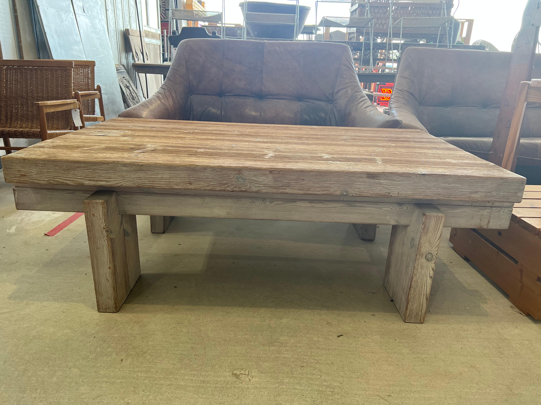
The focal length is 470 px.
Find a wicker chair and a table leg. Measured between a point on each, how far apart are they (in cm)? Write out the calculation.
Wicker chair: pixel (87, 91), depth: about 288.5 cm
Table leg: pixel (413, 261), depth: about 137.4 cm
Gap in the image plane: about 175.7 cm
Depth gap = 288.5 - 137.4 = 151.1 cm
Straight-line distance = sqrt(gap in the image plane^2 + depth gap^2) = sqrt(175.7^2 + 151.1^2) = 231.7 cm
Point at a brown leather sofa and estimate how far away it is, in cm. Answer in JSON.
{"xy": [263, 86], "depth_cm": 227.9}
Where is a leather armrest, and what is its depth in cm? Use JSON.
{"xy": [365, 113], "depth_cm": 202.9}
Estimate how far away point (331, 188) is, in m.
1.260
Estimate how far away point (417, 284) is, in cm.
138.5
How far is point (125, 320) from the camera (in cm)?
138.3
